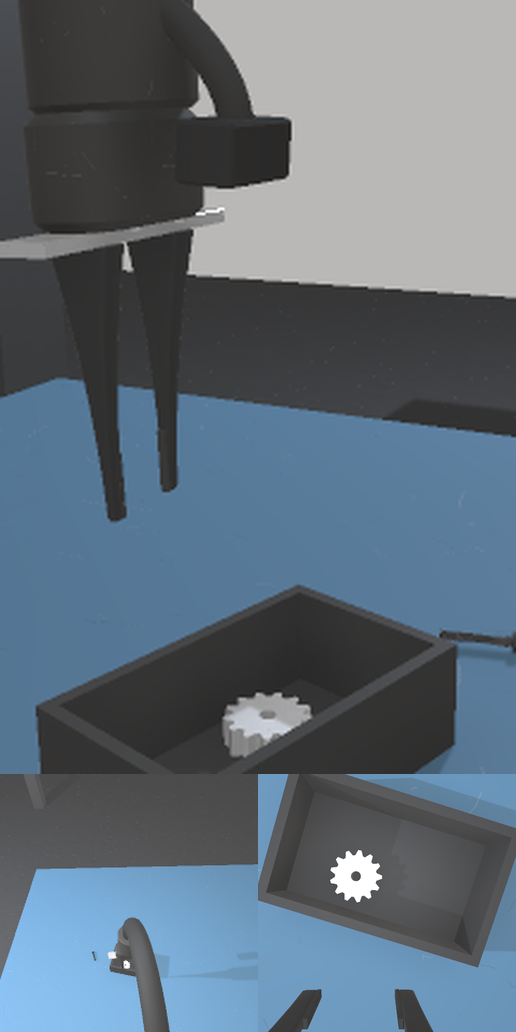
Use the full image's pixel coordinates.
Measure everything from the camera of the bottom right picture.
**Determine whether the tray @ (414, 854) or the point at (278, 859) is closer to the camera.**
The point at (278, 859)

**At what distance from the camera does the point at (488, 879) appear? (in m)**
0.213 m

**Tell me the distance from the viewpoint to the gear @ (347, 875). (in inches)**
8.9 in

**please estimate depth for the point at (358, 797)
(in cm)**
20.9 cm

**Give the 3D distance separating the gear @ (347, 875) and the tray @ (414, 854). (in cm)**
5.6 cm

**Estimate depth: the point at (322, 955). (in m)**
0.246 m

